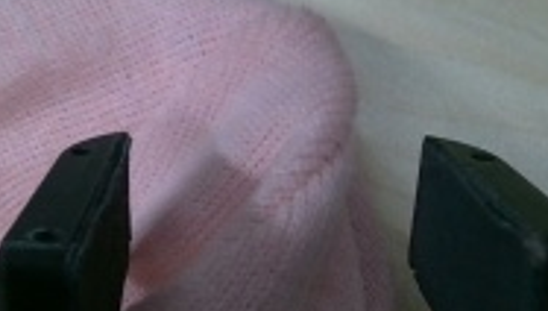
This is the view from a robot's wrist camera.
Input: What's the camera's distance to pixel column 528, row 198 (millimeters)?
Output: 81
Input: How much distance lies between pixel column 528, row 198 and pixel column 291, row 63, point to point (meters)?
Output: 0.041
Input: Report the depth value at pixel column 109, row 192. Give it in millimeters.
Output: 81
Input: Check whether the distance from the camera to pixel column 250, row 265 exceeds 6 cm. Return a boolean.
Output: True
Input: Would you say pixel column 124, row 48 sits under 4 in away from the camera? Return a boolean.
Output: False
